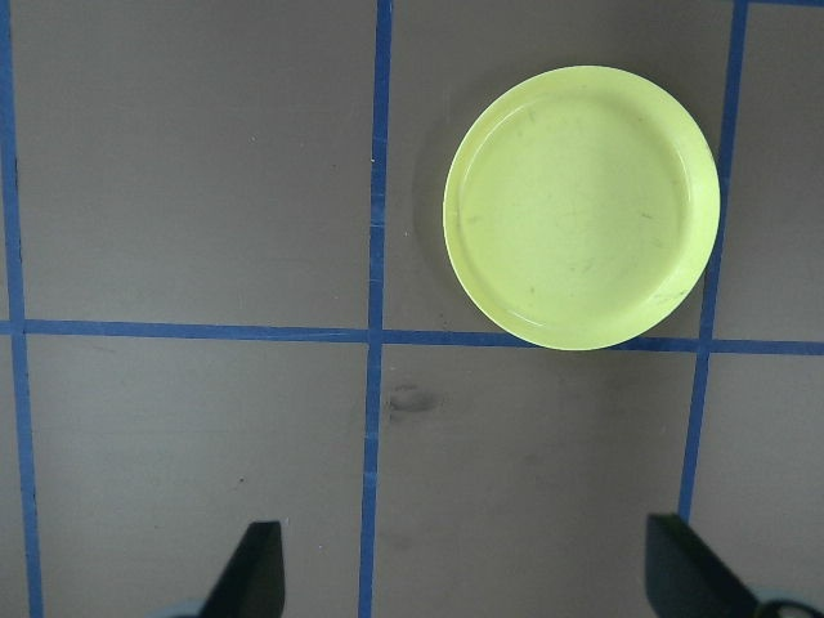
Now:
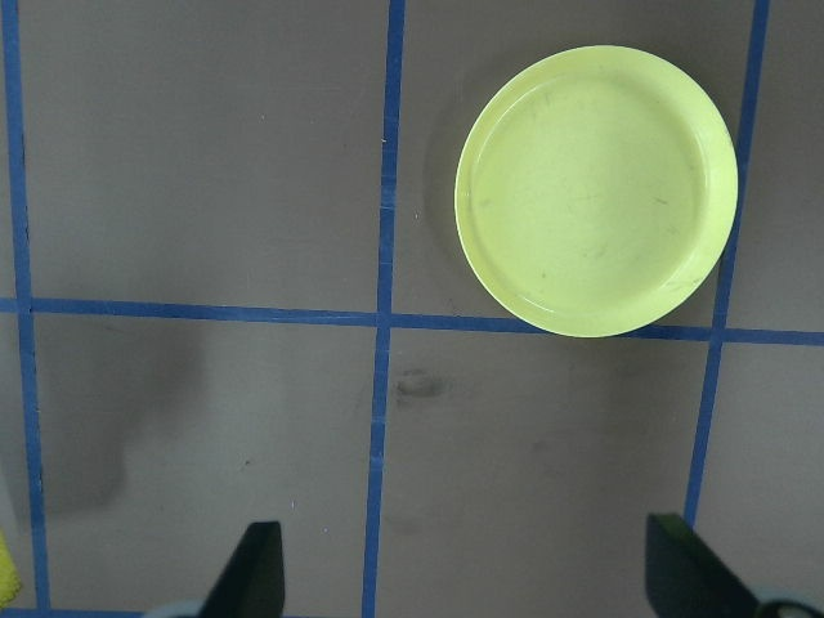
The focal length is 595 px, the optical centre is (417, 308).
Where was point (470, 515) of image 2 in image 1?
[464, 529]
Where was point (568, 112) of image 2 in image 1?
[553, 130]
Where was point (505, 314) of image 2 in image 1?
[494, 329]
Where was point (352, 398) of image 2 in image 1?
[345, 414]
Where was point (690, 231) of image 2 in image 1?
[675, 244]
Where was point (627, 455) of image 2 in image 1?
[618, 466]
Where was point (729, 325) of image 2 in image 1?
[715, 335]
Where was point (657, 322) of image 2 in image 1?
[645, 334]
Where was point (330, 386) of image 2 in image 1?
[323, 403]
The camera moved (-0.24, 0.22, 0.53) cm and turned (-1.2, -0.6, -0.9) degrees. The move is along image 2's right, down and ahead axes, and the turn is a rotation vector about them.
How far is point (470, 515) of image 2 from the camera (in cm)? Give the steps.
In image 1: (464, 529)
Lens distortion: small
With the camera's turn undone = (464, 529) rotated by (1.2, 0.6, 0.9) degrees = (467, 516)
Shift in x = 467 - 470 = -3 px, too small to triangulate
Estimated depth ≈ 44.3 cm
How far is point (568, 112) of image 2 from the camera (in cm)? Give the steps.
In image 1: (553, 130)
Lens distortion: small
With the camera's turn undone = (553, 130) rotated by (1.2, 0.6, 0.9) degrees = (563, 118)
Shift in y = 118 - 112 = 6 px, too small to triangulate
Estimated depth ≈ 38.7 cm
